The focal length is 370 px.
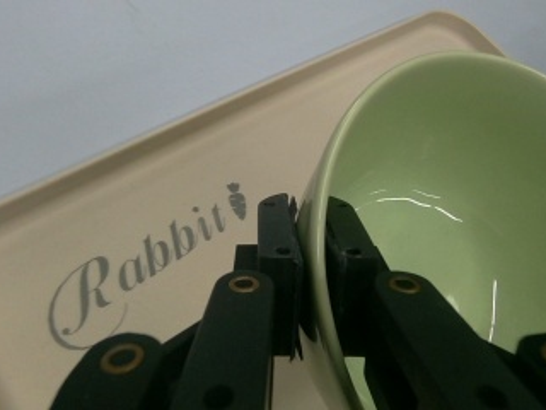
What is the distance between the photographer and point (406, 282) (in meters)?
0.07

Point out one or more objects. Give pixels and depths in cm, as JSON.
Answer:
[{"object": "bowl", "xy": [468, 224], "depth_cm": 13.8}, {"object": "tray", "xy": [115, 205], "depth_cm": 16.4}]

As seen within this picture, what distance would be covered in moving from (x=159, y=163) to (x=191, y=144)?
20 millimetres

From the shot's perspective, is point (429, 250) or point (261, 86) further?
point (261, 86)

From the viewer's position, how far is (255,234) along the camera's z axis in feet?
0.58

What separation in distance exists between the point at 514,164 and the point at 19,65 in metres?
0.22

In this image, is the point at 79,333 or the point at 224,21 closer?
the point at 79,333

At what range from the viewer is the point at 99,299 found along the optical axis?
0.15 m

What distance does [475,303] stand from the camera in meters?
0.14

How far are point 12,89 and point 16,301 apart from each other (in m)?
0.10

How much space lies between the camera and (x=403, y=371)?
5.9 centimetres

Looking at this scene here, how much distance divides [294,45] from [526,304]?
19.7 centimetres

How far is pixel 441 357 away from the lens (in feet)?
0.17

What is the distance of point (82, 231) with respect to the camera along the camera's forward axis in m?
0.16

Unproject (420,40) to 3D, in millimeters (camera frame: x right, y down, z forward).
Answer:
(113, -126, 284)

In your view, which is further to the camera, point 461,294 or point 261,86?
point 261,86

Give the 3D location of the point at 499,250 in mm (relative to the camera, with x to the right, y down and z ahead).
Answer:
(80, 16, 132)

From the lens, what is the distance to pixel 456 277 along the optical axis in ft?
0.46
